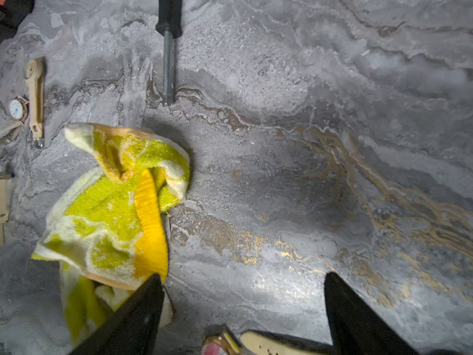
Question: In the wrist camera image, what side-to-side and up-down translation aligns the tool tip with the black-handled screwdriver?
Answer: left 7.3 cm, then up 11.6 cm

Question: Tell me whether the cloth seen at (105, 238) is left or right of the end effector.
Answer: left

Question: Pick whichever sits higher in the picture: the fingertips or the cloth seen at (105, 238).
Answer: the cloth seen at (105, 238)

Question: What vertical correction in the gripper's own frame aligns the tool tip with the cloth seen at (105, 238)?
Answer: down 6.3 cm

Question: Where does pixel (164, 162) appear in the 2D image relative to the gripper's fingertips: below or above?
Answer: above

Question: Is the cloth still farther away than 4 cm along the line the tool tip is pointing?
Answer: yes

